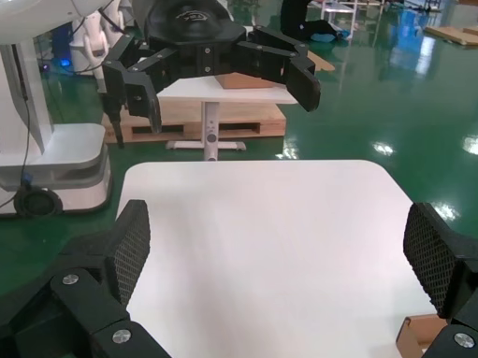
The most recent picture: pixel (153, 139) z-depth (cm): 268.3
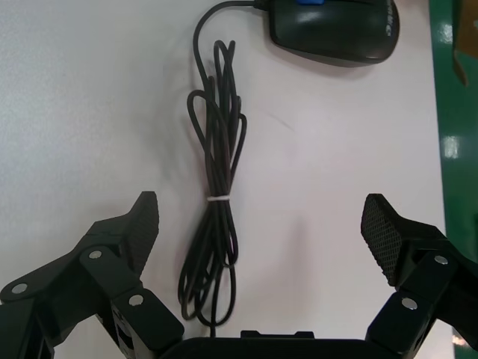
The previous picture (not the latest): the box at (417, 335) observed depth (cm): 50.0
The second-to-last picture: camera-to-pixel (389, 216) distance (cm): 76.0
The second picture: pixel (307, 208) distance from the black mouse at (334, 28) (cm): 13.6
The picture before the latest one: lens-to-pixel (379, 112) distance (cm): 319.4
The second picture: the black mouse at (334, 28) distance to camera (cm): 24.2
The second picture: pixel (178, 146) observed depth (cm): 20.9
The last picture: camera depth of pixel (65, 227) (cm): 18.3
